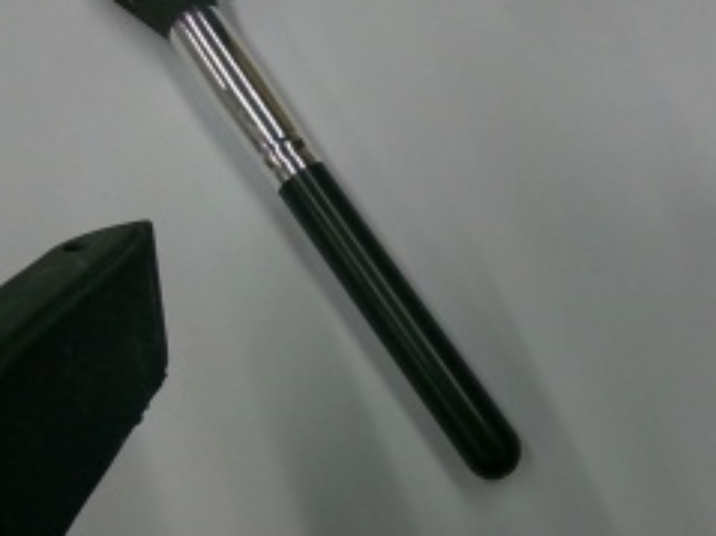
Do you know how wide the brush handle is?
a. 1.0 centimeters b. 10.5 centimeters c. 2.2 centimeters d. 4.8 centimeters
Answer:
a
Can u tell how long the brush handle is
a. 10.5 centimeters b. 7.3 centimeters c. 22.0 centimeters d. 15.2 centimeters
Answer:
b
